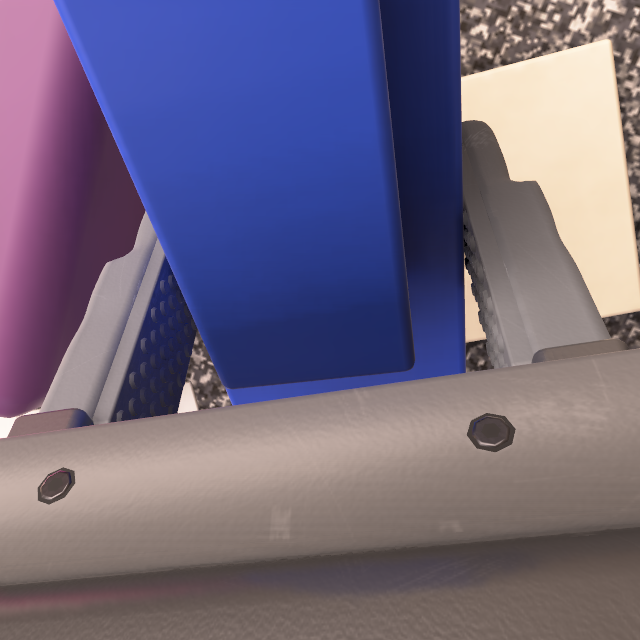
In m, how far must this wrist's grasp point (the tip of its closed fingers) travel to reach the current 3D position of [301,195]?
0.073

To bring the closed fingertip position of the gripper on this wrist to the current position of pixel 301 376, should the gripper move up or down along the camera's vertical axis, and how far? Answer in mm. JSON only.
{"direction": "down", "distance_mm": 43}

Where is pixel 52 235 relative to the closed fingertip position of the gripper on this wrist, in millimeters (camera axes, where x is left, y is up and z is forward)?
(79, -8, 26)

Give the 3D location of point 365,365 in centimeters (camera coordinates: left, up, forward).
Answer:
(-0.8, -0.8, 10.3)

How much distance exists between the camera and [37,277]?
17.9 cm

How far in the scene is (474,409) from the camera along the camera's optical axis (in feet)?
0.214

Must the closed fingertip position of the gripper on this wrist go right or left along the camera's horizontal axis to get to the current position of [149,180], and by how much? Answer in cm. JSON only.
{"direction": "left", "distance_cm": 2.3}

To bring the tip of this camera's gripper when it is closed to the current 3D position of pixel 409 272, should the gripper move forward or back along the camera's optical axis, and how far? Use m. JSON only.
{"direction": "back", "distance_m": 0.027}

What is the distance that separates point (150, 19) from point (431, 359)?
9.8cm

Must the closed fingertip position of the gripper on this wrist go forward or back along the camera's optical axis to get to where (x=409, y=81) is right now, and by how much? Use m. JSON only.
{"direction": "back", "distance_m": 0.054}

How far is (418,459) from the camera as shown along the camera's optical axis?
62mm

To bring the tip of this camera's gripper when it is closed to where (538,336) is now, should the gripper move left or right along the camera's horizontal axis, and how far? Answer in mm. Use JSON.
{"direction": "right", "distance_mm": 31}

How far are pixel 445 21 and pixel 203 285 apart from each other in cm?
5.4

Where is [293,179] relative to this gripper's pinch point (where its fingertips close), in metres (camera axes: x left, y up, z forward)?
(0.004, -0.015, -0.072)

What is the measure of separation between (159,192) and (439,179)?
52mm

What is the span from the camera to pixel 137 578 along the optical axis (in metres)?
0.061

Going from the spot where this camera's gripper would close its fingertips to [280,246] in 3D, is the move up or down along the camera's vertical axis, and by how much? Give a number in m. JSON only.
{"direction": "down", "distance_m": 0.022}

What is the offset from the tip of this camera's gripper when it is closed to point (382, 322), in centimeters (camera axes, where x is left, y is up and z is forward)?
(-1.0, -3.3, -5.5)

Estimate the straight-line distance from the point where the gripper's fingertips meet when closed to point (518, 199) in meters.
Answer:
0.055

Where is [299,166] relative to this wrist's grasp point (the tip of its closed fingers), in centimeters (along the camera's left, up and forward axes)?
(0.3, -1.3, -7.4)
